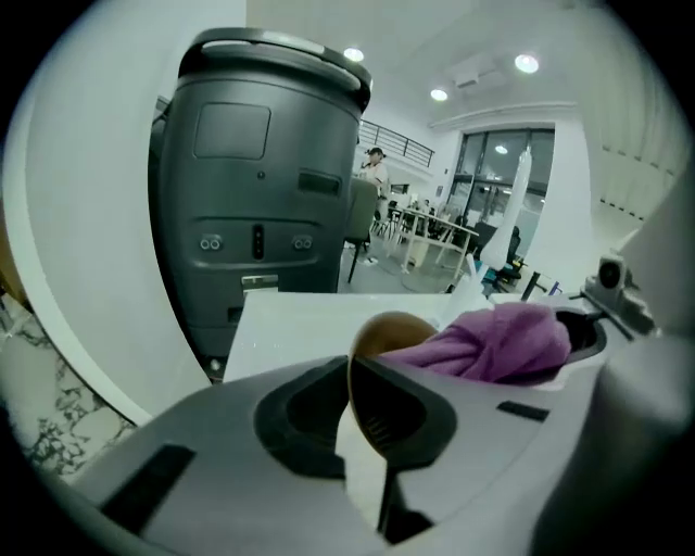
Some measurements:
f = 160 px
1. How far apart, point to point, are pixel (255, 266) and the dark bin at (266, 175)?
0.221 meters.
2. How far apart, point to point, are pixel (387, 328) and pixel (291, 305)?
0.187 meters.
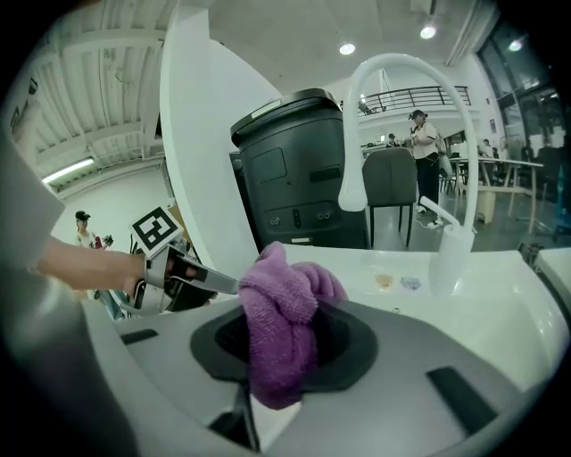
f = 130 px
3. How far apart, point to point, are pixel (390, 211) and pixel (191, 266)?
2.167 meters.
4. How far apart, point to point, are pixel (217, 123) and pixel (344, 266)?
0.751 meters.
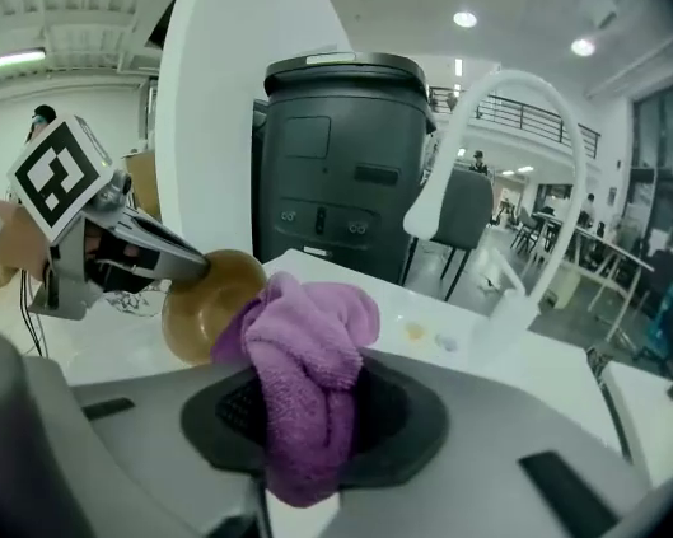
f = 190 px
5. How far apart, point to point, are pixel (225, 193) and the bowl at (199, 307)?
0.434 meters.
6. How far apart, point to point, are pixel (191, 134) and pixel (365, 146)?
0.449 meters.
